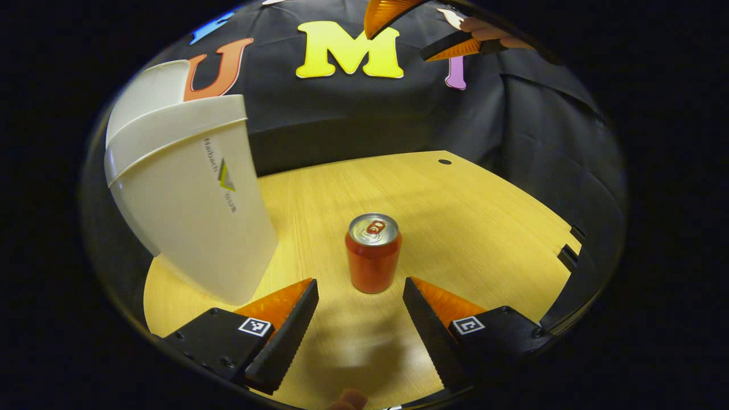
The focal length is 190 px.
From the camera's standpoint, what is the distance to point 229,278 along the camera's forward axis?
0.530 feet

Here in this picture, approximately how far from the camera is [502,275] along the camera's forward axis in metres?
0.227

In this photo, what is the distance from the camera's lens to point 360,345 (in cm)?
15.5

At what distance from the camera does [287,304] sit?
9.7cm

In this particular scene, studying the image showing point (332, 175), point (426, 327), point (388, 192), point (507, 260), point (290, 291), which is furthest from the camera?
point (332, 175)

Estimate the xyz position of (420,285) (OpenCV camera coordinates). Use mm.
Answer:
(44, 67, 126)

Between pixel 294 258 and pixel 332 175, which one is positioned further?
pixel 332 175

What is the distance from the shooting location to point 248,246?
207 mm

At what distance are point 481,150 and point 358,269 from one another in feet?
2.753

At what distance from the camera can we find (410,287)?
131 mm

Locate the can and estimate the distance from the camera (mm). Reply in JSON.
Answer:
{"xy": [373, 252], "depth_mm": 163}

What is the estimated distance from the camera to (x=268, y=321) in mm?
73

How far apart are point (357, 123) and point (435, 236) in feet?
1.446

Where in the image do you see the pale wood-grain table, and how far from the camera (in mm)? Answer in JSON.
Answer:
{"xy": [484, 227], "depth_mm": 325}

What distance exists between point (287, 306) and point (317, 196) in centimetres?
35.9

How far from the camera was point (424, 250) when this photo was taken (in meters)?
0.286

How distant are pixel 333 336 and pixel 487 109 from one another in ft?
3.190

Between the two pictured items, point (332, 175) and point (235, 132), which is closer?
point (235, 132)

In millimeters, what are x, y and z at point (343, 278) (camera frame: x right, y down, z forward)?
(-28, 113, 242)
